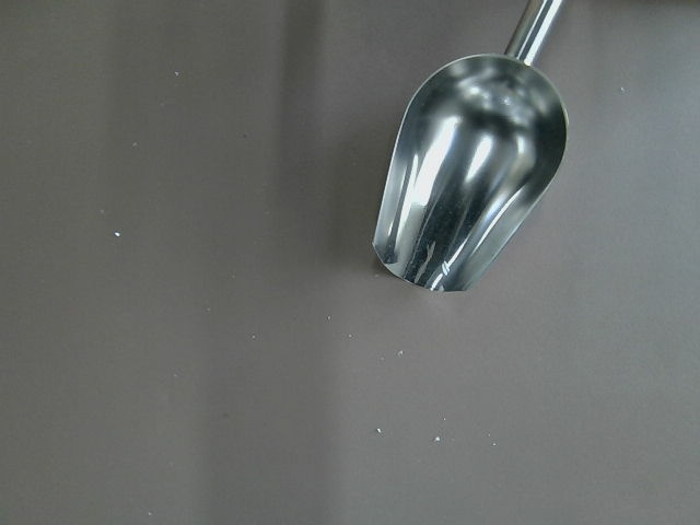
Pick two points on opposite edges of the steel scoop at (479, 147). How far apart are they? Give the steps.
Actual span ≈ 15.6 cm
Endpoints: (440, 291), (509, 41)
Apparent span = √((509 − 440)² + (291 − 41)²) = 259 px
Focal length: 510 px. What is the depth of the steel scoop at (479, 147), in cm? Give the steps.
Distance = focal length × actual span / apparent span = 510 × 15.6 / 259 = 30.7 cm
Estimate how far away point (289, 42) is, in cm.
34.5
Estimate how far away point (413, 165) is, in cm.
31.3
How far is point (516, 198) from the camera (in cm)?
30.8
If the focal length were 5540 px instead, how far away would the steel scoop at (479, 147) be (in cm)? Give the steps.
Distance = focal length × actual span / apparent span = 5540 × 15.6 / 259 = 333.7 cm
